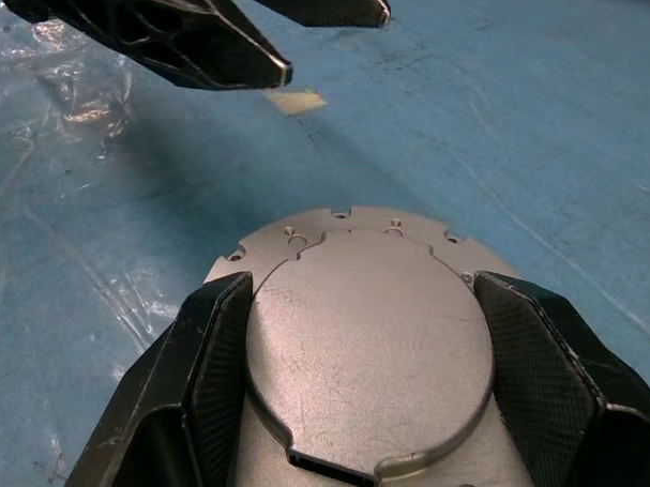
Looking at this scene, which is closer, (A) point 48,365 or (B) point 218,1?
(B) point 218,1

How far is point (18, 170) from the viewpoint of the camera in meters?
0.19

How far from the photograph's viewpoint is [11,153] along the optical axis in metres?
0.20

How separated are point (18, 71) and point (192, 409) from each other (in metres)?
0.28

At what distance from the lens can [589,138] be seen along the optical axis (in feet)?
0.68

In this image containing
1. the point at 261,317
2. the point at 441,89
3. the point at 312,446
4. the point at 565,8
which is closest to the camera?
the point at 312,446

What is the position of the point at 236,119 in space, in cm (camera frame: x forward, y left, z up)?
(21.8, 4.6, 6.4)

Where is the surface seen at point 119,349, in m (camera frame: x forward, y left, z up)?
(0.133, 0.065, -0.034)

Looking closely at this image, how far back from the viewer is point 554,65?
0.26 m

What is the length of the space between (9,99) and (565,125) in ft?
0.98

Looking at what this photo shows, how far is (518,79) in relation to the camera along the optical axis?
244 millimetres

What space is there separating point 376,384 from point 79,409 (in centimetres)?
9.1

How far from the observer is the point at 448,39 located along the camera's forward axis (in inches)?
10.90

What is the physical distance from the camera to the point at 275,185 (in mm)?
184

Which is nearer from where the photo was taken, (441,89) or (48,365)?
(48,365)

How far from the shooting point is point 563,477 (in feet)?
0.22

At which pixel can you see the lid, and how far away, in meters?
(372, 341), 0.089 meters

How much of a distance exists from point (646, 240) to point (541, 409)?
132mm
